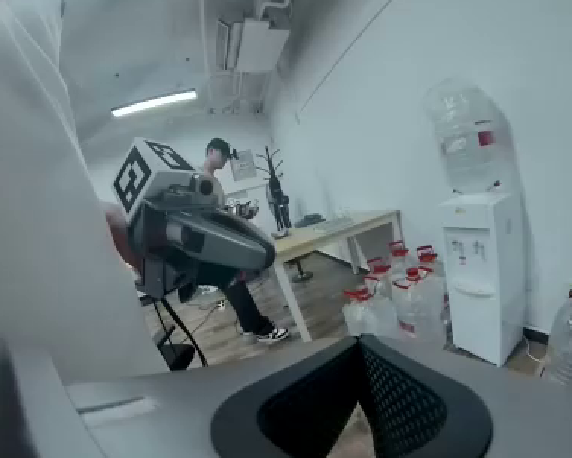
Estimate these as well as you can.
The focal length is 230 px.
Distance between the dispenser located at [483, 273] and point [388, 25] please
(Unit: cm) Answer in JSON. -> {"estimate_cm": 165.7}
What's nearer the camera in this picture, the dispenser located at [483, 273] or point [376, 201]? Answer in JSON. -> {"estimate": "dispenser located at [483, 273]"}
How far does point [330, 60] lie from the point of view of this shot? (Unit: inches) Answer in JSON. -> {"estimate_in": 77.2}
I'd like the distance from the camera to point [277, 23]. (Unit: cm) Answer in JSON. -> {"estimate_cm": 237.6}
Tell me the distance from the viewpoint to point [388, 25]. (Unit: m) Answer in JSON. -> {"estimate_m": 1.128}
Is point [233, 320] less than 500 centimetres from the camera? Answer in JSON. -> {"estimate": true}
